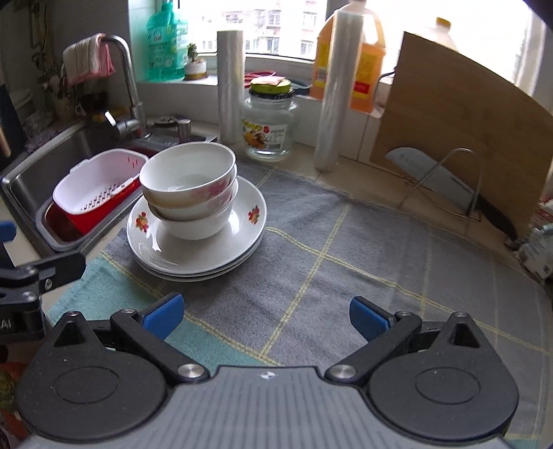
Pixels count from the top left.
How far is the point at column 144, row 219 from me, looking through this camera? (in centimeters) 32.3
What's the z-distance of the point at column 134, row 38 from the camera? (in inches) 19.7
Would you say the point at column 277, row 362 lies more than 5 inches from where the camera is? Yes
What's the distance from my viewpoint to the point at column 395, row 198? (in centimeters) 43.2
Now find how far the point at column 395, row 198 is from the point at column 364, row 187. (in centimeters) 6.3
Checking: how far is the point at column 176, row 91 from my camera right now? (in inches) 23.1
